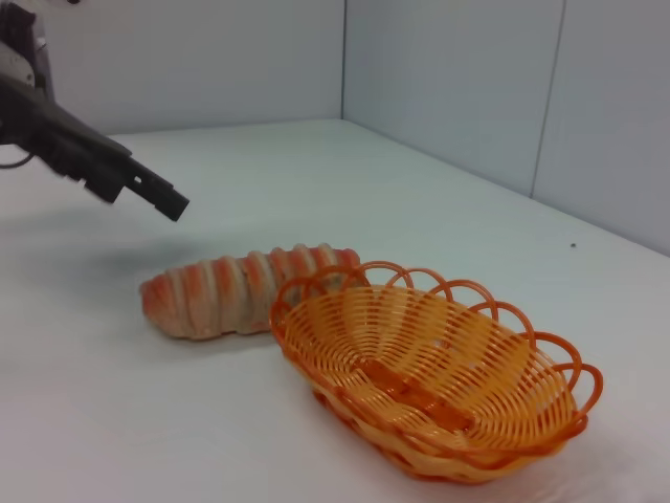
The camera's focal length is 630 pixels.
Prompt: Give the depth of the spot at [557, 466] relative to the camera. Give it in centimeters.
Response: Roughly 29.4 centimeters from the viewpoint.

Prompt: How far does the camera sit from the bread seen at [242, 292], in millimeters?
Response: Maybe 379 millimeters.

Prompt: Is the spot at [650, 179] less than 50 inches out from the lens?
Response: yes

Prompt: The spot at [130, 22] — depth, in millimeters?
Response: About 790 millimeters.

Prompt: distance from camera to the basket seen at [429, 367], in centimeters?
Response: I'd estimate 33.8 centimeters.

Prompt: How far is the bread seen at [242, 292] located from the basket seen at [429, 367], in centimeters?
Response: My estimate is 12.0 centimeters.

